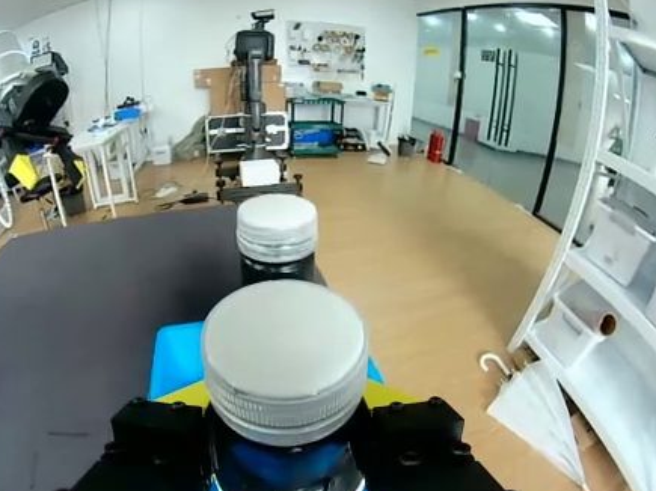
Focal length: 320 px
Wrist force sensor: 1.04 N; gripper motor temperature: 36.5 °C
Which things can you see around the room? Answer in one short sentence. I can see bottles with white caps, a dark tabletop, a white shelf, an umbrella, a red fire extinguisher, white tables and glass doors.
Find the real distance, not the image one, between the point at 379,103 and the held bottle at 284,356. 4.66 metres
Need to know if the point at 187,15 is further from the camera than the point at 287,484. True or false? true
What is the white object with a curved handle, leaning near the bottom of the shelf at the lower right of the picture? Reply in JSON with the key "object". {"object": "umbrella"}
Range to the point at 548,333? 1.10 metres
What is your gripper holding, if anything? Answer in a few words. A dark bottle with a white cap
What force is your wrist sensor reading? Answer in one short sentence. My wrist force sensor reads 1.04 N.
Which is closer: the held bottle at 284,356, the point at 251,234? the held bottle at 284,356
